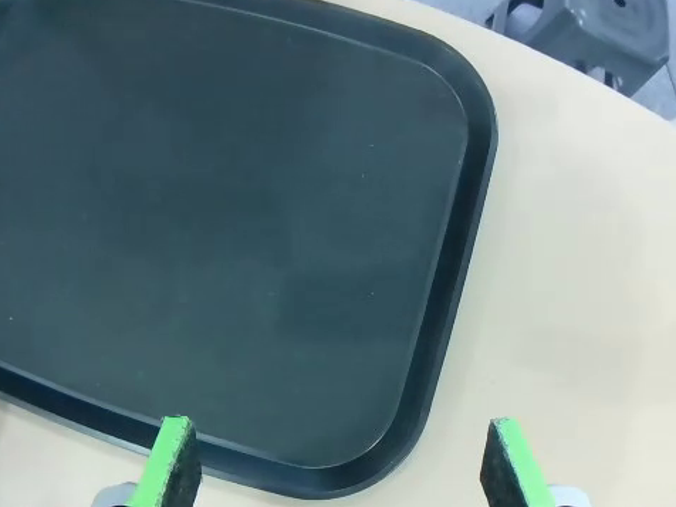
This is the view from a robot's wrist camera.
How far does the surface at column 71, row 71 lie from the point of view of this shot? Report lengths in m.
0.27 metres
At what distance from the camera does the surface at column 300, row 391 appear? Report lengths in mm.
265 millimetres
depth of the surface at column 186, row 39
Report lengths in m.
0.28 metres
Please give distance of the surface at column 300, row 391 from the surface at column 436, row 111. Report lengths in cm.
17 centimetres
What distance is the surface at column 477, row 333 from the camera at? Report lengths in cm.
28 centimetres
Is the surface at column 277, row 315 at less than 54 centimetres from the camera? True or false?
true
